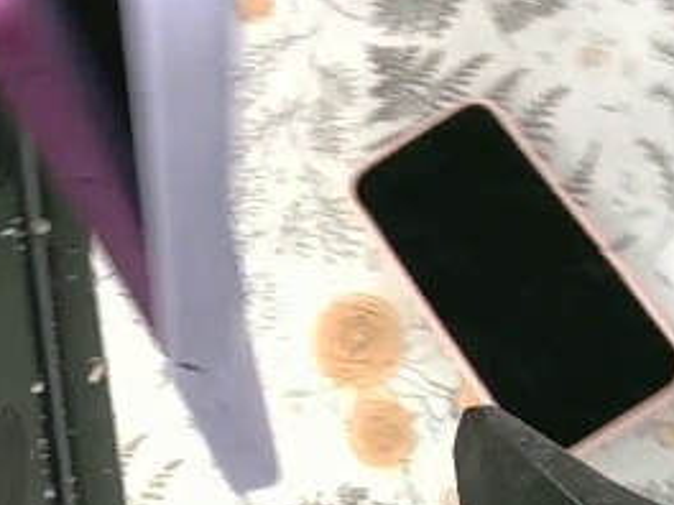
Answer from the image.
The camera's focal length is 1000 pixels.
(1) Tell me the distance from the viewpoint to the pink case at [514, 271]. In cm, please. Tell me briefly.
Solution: The pink case at [514, 271] has a depth from the camera of 41.2 cm.
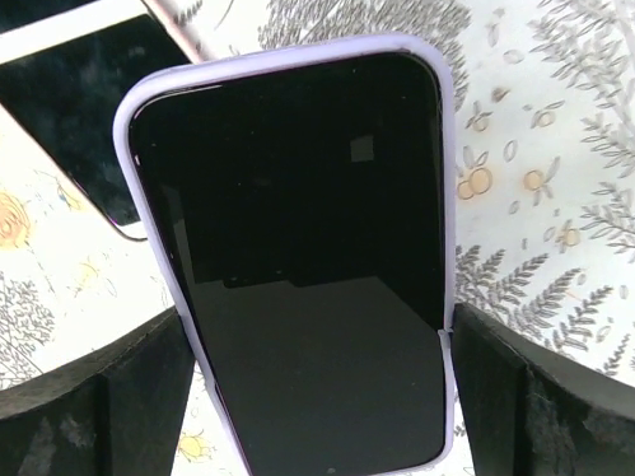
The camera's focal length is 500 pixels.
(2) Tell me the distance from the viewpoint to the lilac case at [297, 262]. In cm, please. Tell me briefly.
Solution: The lilac case at [297, 262] has a depth from the camera of 12.5 cm.
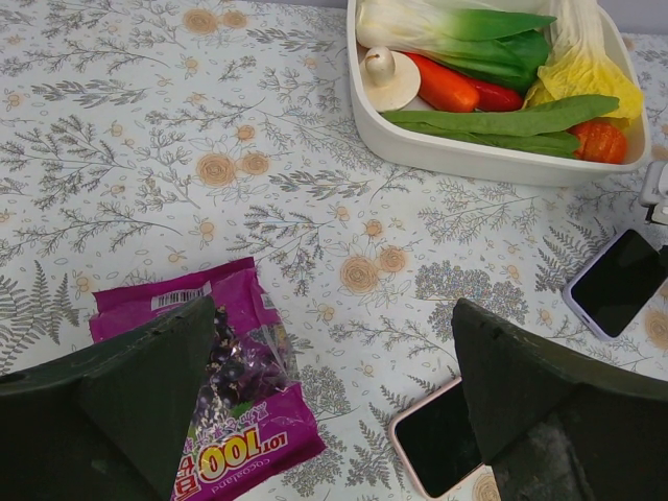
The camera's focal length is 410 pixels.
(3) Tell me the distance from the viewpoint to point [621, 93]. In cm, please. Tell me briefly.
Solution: Point [621, 93] has a depth from the camera of 44.7 cm.
